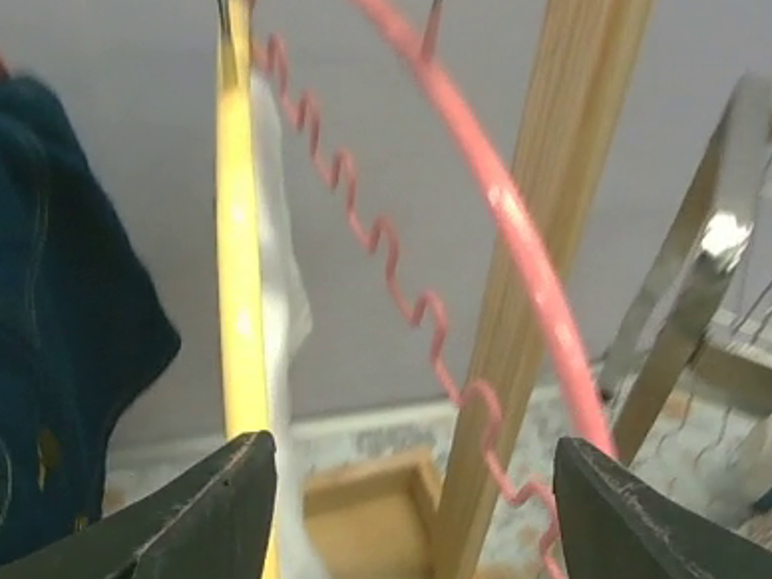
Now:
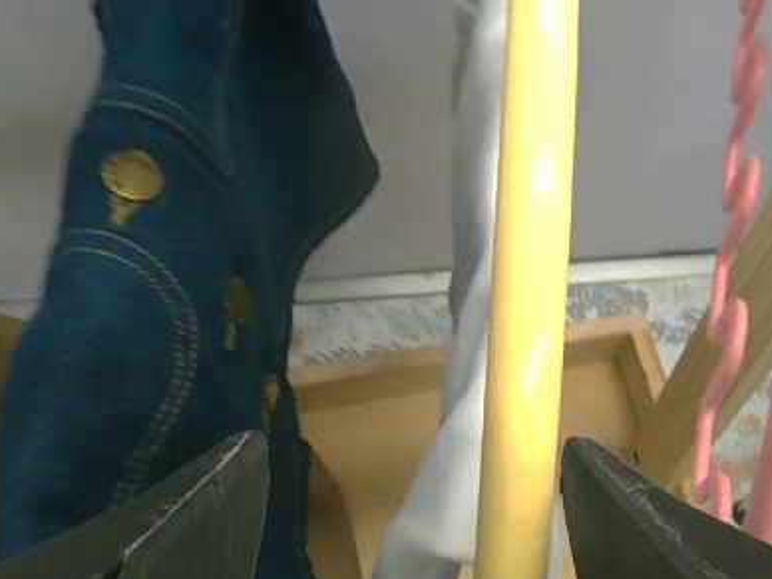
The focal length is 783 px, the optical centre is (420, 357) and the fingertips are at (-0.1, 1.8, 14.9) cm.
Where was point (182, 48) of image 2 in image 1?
out of view
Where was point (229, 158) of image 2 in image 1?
[39, 335]
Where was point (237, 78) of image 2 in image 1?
[44, 275]
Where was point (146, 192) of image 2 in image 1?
out of view
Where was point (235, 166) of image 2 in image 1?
[44, 341]
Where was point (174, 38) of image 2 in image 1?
out of view
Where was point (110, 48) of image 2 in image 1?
out of view
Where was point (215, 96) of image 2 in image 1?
[26, 288]
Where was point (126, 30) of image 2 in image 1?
out of view
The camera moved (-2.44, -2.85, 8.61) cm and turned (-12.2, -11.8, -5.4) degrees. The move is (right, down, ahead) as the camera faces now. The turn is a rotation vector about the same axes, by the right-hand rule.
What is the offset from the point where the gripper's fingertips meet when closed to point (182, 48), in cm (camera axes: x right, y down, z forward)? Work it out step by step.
Match in image 1: out of view, so can't triangulate
Depth by eye ≈ 27.3 cm
Right of the camera ≈ -8.4 cm
Down from the camera ≈ -10.9 cm
Offset = (right, down, depth) - fingertips = (-8.4, -10.9, 27.3) - (-0.1, 1.8, 14.9) = (-8.3, -12.7, 12.4) cm
Would closing now pinch that exact spot? no
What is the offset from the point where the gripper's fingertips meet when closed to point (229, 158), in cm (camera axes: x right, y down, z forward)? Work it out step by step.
Match in image 1: (39, 335)
Lens distortion: small
With the camera's turn undone = (39, 335) rotated by (12.2, 11.8, 5.4) degrees = (225, 145)
Shift in y = 145 - 158 = -13 px
Pixels from centre = 145 - 357 = -212 px
Depth = (focal length · move down - pixels from centre · move ahead) / shift = (783 · (-2.85) - (-212) · 8.61) / (-13) = (-2231.55 - (-1825.32)) / (-13) = -406.23 / (-13) = 31.2 cm
Right of the camera = (x - centre x) · depth / focal length = (229 - 420) · 31.2 / 783 = -7.6 cm
Down from the camera = (y - centre y) · depth / focal length = (158 - 357) · 31.2 / 783 = -7.9 cm
Offset = (right, down, depth) - fingertips = (-7.6, -7.9, 31.2) - (-0.1, 1.8, 14.9) = (-7.5, -9.7, 16.3) cm
Would closing now pinch that exact spot? no
